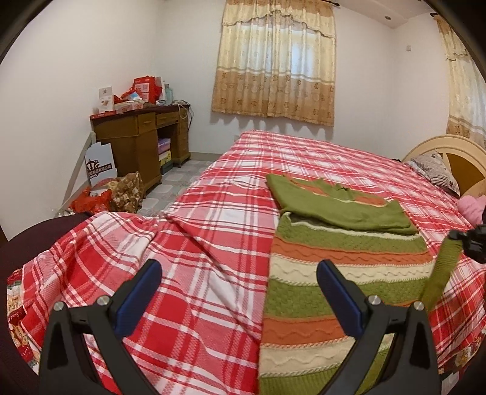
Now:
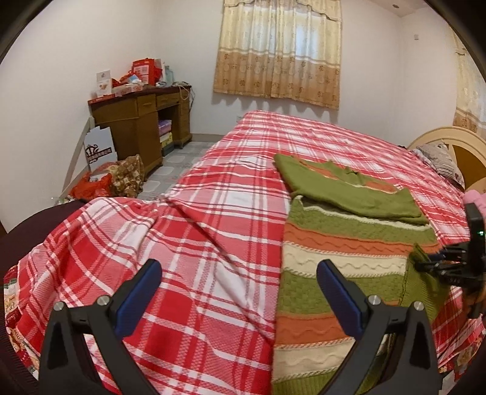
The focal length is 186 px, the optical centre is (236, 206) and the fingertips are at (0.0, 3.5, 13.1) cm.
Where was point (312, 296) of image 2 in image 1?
[297, 302]
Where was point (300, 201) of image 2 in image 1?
[288, 217]
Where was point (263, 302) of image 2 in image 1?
[251, 306]
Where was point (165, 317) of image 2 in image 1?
[163, 317]
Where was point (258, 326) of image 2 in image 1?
[247, 327]
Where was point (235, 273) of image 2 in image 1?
[227, 281]
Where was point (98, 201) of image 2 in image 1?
[102, 214]
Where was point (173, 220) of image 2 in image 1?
[172, 234]
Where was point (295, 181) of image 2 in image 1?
[284, 199]
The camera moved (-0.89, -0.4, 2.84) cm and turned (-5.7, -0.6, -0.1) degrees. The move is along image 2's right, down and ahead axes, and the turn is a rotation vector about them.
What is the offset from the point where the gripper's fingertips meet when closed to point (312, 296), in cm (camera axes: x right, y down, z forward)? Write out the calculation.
In image 1: (297, 302)
Lens distortion: too large to triangulate
Depth by eye ≈ 17.7 cm
Right of the camera ≈ 8.4 cm
Down from the camera ≈ 9.9 cm
From the fingertips = (right, down, depth) − fingertips = (8.4, 9.9, 17.7) − (0.0, 3.5, 13.1) = (8.4, 6.4, 4.6) cm
Between the fingers? no
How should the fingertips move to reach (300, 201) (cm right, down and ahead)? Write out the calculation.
In image 1: (288, 217)
Lens distortion: too large to triangulate
Depth by eye ≈ 29.0 cm
Right of the camera ≈ 10.4 cm
Down from the camera ≈ -0.9 cm
From the fingertips = (right, down, depth) − fingertips = (10.4, -0.9, 29.0) − (0.0, 3.5, 13.1) = (10.4, -4.4, 15.9) cm
Between the fingers? no
